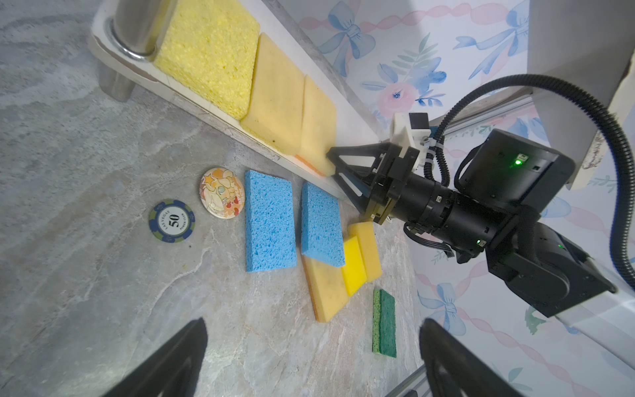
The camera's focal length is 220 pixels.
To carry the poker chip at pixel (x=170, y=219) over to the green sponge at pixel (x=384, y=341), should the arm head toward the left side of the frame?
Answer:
No
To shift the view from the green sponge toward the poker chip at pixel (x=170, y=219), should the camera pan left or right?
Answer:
Left
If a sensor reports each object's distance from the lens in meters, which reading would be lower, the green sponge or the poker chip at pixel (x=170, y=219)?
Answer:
The poker chip
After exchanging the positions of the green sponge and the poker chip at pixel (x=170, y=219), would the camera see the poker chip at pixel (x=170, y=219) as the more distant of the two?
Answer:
Yes
